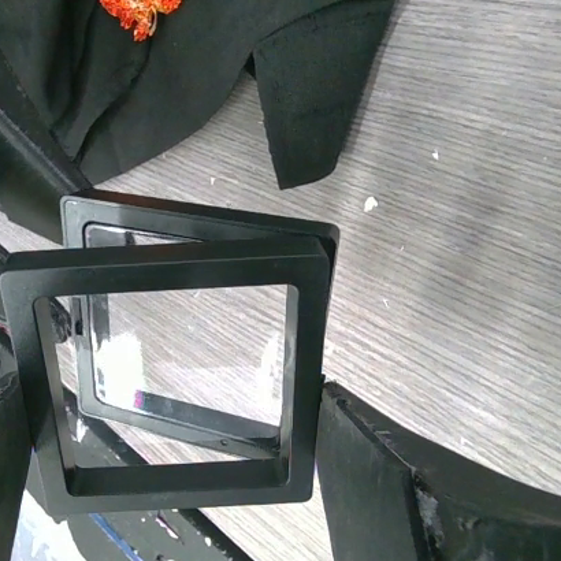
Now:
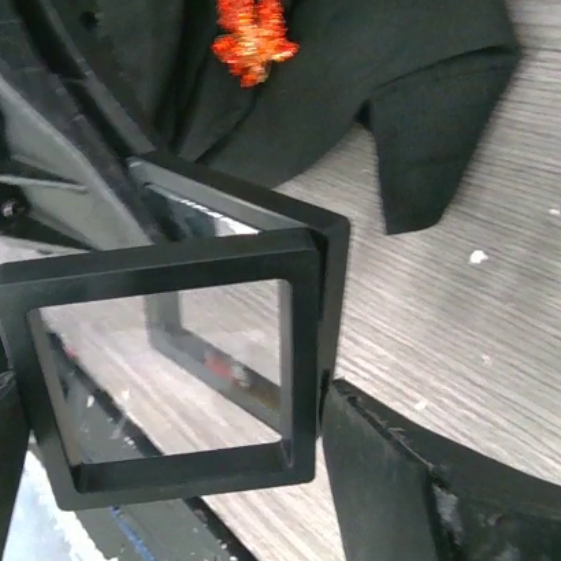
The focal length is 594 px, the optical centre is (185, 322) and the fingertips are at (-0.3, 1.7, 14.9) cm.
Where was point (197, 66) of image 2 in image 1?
[86, 20]
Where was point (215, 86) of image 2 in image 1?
[107, 42]
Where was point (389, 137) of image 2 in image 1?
[273, 91]
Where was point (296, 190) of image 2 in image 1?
[197, 146]
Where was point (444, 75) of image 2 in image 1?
[321, 25]
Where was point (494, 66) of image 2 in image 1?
[370, 12]
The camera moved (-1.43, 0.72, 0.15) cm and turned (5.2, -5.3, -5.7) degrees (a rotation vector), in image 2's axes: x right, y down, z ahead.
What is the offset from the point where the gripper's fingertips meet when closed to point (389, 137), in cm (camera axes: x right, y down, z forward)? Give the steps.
Same point in image 1: (273, 91)
Lens distortion: small
With the camera's turn undone = (273, 91) rotated by (-5.2, 5.3, 5.7) degrees = (346, 160)
Parallax in x = 346 - 389 = -43 px
Pixels from centre = 346 - 185 = 161 px
Depth = (focal length × move right - pixels from centre × move ahead) / parallax = (594 × (-1.43) - 161 × 0.15) / (-43) = (-849.42 - 24.15) / (-43) = -873.57 / (-43) = 20.3 cm
Right of the camera = (x - centre x) × depth / focal length = (389 - 185) × 20.3 / 594 = 7.0 cm
Down from the camera = (y - centre y) × depth / focal length = (137 - 322) × 20.3 / 594 = -6.3 cm
From the fingertips = (right, down, depth) - fingertips = (7.0, -6.3, 20.3) - (-0.3, 1.7, 14.9) = (7.3, -8.0, 5.4) cm
Between the fingers? no
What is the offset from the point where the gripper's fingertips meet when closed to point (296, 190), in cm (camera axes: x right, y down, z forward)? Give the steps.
Same point in image 1: (197, 146)
Lens distortion: small
With the camera's turn undone = (197, 146) rotated by (-5.2, 5.3, 5.7) degrees = (266, 207)
Parallax in x = 266 - 296 = -30 px
Pixels from centre = 266 - 185 = 81 px
Depth = (focal length × move right - pixels from centre × move ahead) / parallax = (594 × (-1.43) - 81 × 0.15) / (-30) = (-849.42 - 12.15) / (-30) = -861.57 / (-30) = 28.7 cm
Right of the camera = (x - centre x) × depth / focal length = (296 - 185) × 28.7 / 594 = 5.4 cm
Down from the camera = (y - centre y) × depth / focal length = (190 - 322) × 28.7 / 594 = -6.4 cm
From the fingertips = (right, down, depth) - fingertips = (5.4, -6.4, 28.7) - (-0.3, 1.7, 14.9) = (5.7, -8.1, 13.8) cm
Between the fingers? no
